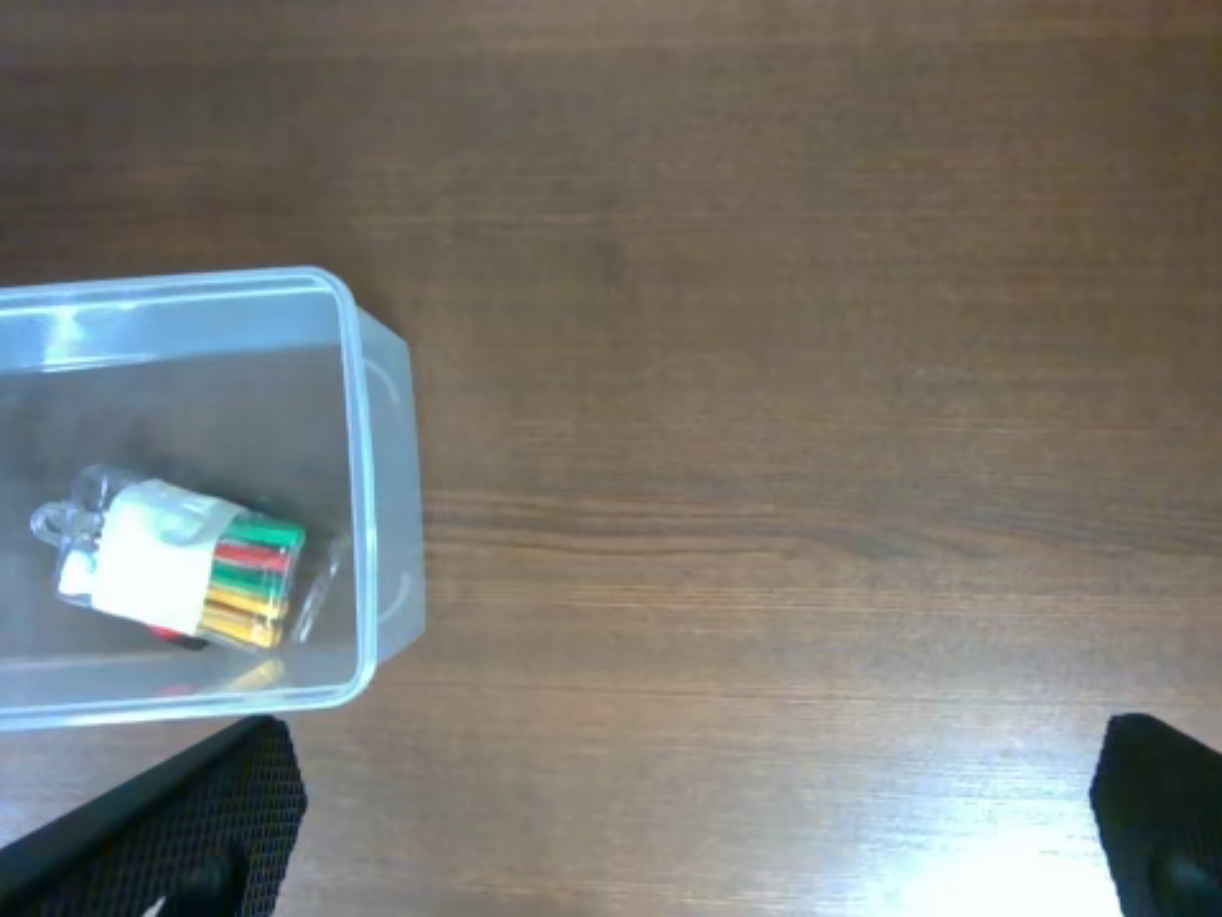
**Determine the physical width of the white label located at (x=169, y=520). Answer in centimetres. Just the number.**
5.7

